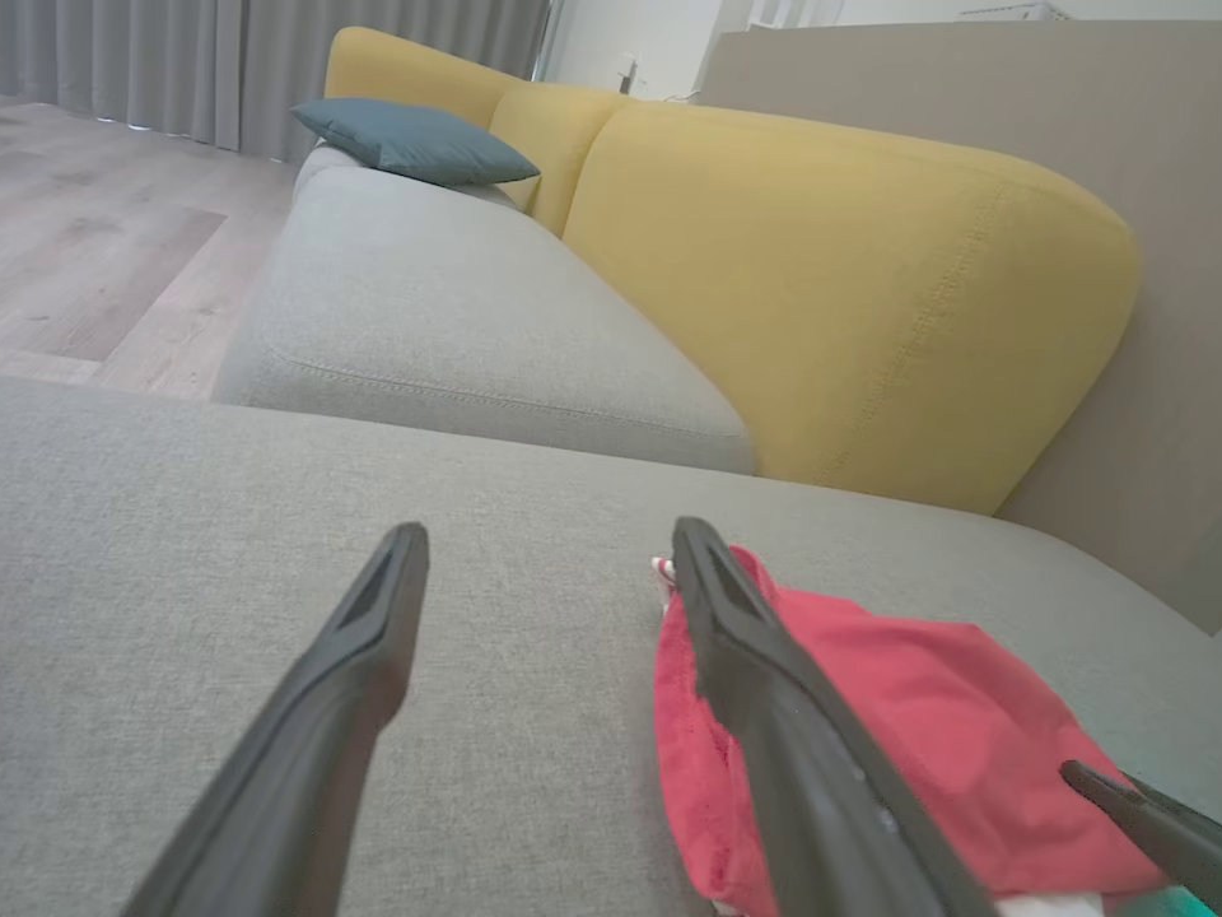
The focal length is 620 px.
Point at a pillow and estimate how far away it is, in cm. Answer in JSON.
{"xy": [413, 142], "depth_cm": 145.1}
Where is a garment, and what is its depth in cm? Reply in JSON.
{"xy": [973, 727], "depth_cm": 23.3}
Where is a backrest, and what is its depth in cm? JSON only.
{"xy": [887, 278], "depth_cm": 62.4}
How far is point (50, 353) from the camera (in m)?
1.023
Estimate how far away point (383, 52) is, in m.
2.323
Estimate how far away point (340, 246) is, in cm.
75.4
